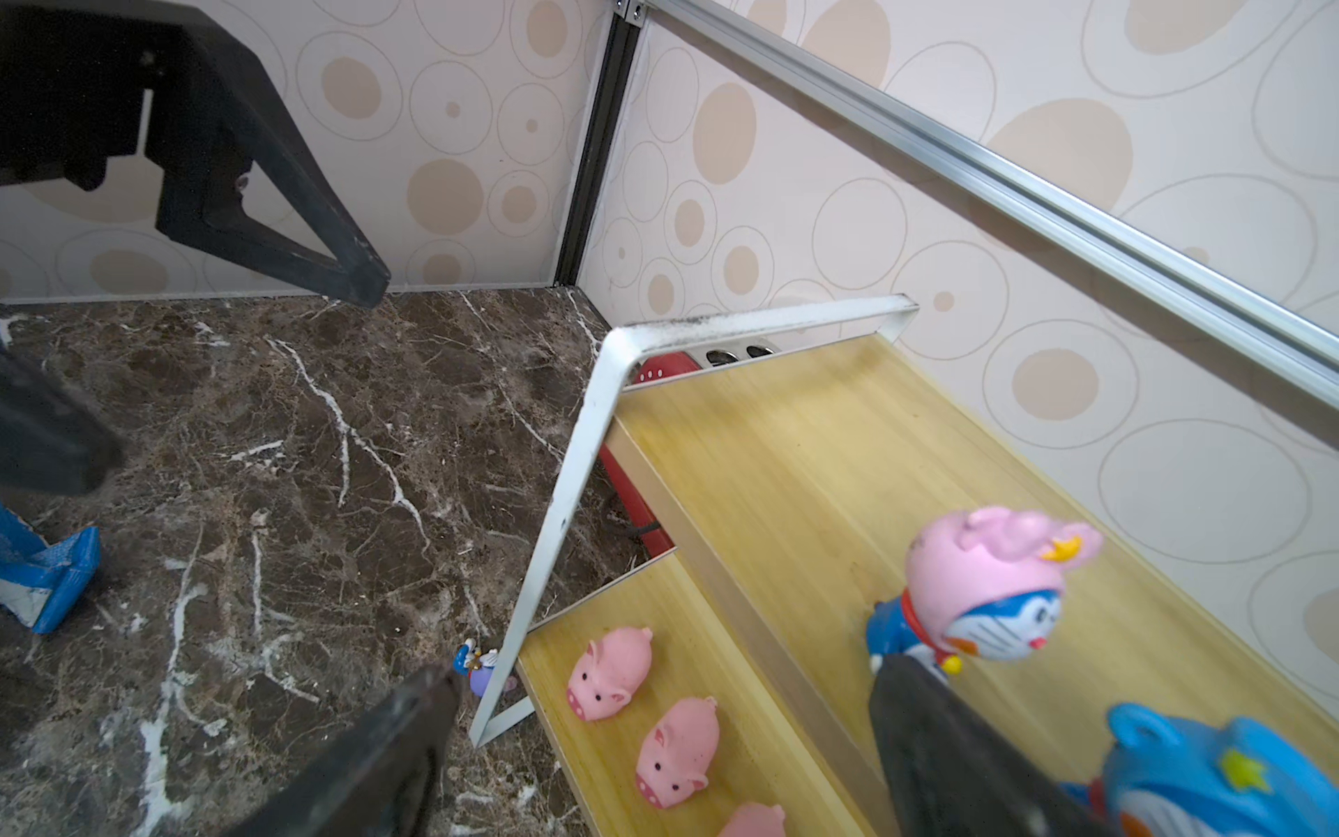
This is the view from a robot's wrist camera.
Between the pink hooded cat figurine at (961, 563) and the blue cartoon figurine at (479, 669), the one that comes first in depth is the pink hooded cat figurine.
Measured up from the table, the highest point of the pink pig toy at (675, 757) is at 0.188m.
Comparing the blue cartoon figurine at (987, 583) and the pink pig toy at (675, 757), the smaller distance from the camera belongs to the blue cartoon figurine.
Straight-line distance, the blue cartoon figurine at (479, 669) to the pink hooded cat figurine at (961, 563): 0.362m.
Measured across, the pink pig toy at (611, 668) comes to 0.032m.
